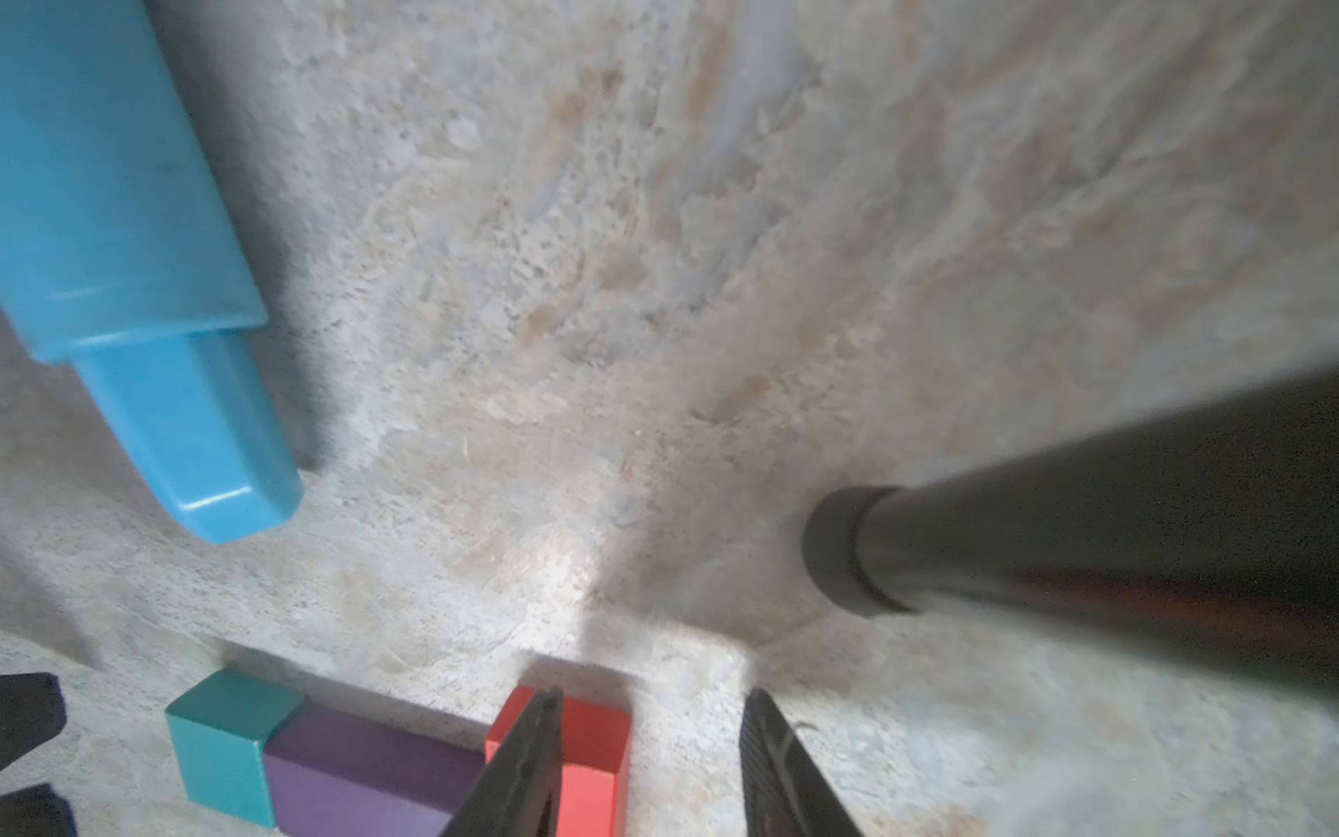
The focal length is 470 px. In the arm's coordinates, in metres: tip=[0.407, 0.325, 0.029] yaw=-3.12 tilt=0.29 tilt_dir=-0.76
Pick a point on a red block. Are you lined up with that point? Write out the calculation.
Red block: at (597, 727)
Going straight down, the gripper lands at: (665, 663)
Gap right in the picture ~ -0.014 m
Gap up in the picture ~ -0.014 m
Picture right, in the arm's axes = (cos(yaw), sin(yaw)) = (cos(-3.12), sin(-3.12)) = (-1.000, -0.022)
Picture up, in the arm's axes = (-sin(yaw), cos(yaw)) = (0.022, -1.000)
Move = gap right * picture right + gap up * picture up = -0.014 * (-1.000, -0.022) + (-0.014) * (0.022, -1.000) = (0.014, 0.014) m
Goal = tip + move = (0.407, 0.325) + (0.014, 0.014) = (0.421, 0.339) m
Distance to move = sqrt(0.014**2 + 0.014**2) = 0.01980 m
Lined up (within 0.02 m)? 0.01980 < 0.02, so yes
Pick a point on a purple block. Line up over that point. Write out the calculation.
Purple block: at (360, 777)
Going straight down, the gripper lands at: (665, 663)
Gap right in the picture ~ -0.075 m
Gap up in the picture ~ -0.032 m
Picture right, in the arm's axes = (cos(yaw), sin(yaw)) = (cos(-3.12), sin(-3.12)) = (-1.000, -0.022)
Picture up, in the arm's axes = (-sin(yaw), cos(yaw)) = (0.022, -1.000)
Move = gap right * picture right + gap up * picture up = -0.075 * (-1.000, -0.022) + (-0.032) * (0.022, -1.000) = (0.074, 0.034) m
Goal = tip + move = (0.407, 0.325) + (0.074, 0.034) = (0.481, 0.359) m
Distance to move = sqrt(0.074**2 + 0.034**2) = 0.081 m
Already lined up (within 0.02 m)? 0.081 >= 0.02, so no
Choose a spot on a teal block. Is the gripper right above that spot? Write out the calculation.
Teal block: at (234, 710)
Going straight down, the gripper lands at: (665, 663)
Gap right in the picture ~ -0.116 m
Gap up in the picture ~ -0.026 m
Picture right, in the arm's axes = (cos(yaw), sin(yaw)) = (cos(-3.12), sin(-3.12)) = (-1.000, -0.022)
Picture up, in the arm's axes = (-sin(yaw), cos(yaw)) = (0.022, -1.000)
Move = gap right * picture right + gap up * picture up = -0.116 * (-1.000, -0.022) + (-0.026) * (0.022, -1.000) = (0.115, 0.029) m
Goal = tip + move = (0.407, 0.325) + (0.115, 0.029) = (0.522, 0.354) m
Distance to move = sqrt(0.115**2 + 0.029**2) = 0.119 m
Lined up (within 0.02 m)? 0.119 >= 0.02, so no
